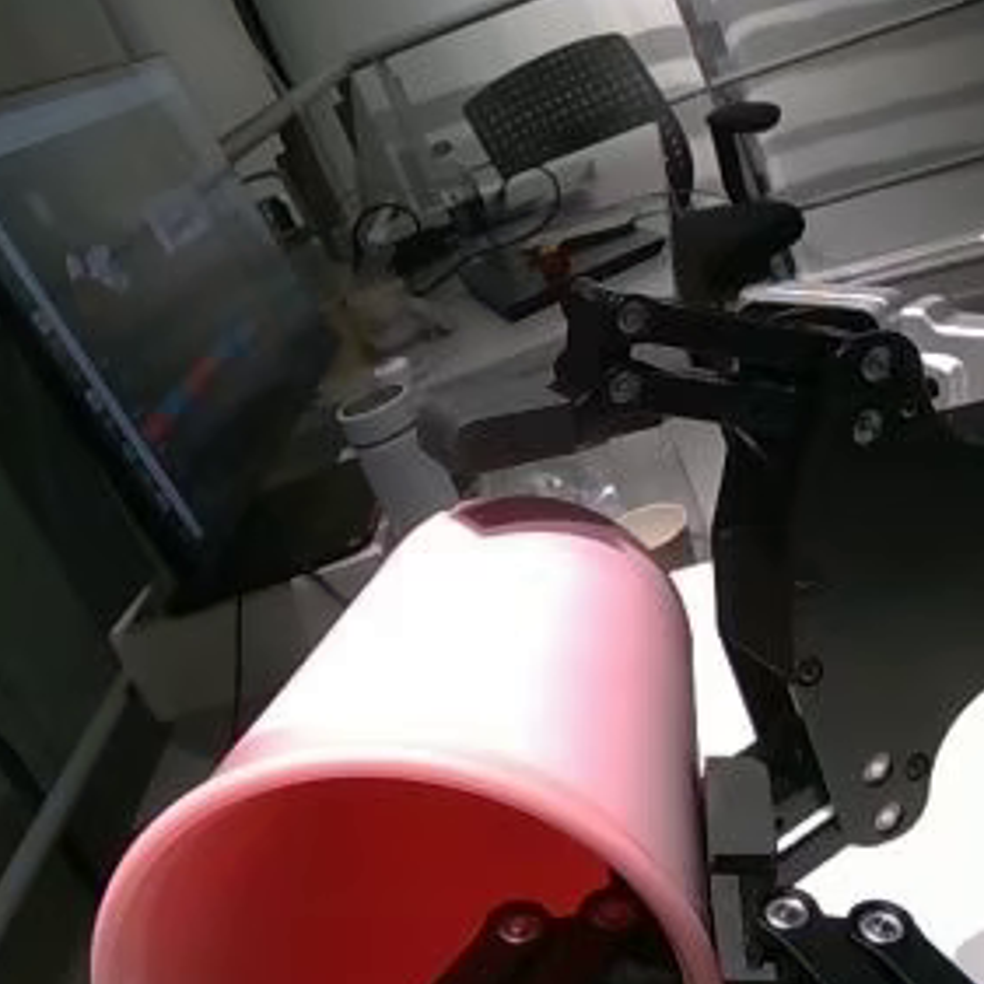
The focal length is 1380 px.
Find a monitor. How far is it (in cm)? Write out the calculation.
Location: (103, 218)
Opposite edges: (18, 93), (268, 469)
Span in the image = √((268 - 18)² + (469 - 93)²) = 452 px
Physical span ≈ 36.1 cm
Depth = focal length × physical span / span in the image = 1380 × 36.1 / 452 = 110.2 cm
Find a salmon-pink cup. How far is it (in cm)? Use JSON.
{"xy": [481, 744], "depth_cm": 13.3}
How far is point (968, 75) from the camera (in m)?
3.164
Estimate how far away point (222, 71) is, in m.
2.991
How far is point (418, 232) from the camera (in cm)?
226.2
